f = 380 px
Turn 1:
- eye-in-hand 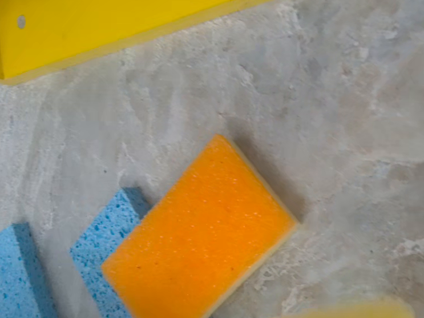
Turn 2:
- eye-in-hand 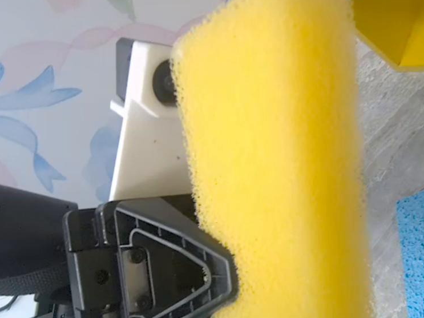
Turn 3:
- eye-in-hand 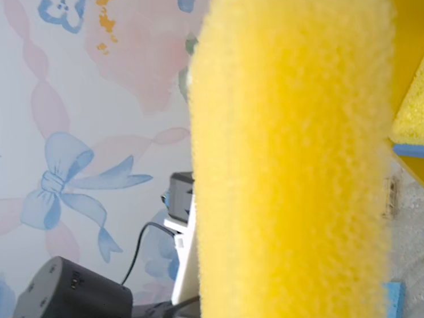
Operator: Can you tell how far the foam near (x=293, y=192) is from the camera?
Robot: Around 0.058 meters.
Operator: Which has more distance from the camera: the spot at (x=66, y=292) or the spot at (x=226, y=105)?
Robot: The more distant is the spot at (x=66, y=292).
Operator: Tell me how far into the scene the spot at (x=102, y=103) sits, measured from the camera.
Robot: 0.624 meters.
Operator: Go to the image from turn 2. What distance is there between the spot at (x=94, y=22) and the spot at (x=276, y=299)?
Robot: About 0.579 meters, straight-line.
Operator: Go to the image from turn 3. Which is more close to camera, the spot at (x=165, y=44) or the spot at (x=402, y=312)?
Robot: The closer one is the spot at (x=402, y=312).
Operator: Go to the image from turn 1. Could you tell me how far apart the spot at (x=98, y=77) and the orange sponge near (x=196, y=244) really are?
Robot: Somewhere around 0.156 meters.
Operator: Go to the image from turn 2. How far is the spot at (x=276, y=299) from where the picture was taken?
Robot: Estimated at 0.117 meters.
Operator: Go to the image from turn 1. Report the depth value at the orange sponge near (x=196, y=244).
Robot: Close to 0.232 meters.
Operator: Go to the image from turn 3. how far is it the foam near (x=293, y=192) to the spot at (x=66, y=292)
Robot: My estimate is 0.254 meters.
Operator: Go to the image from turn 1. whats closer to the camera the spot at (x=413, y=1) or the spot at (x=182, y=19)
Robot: The spot at (x=413, y=1) is the nearer one.
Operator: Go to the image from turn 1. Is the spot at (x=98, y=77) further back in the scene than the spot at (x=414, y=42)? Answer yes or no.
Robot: Yes.
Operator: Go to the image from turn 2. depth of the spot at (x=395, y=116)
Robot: About 0.408 meters from the camera.
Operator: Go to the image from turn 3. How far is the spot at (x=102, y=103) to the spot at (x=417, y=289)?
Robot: Just about 0.506 meters.
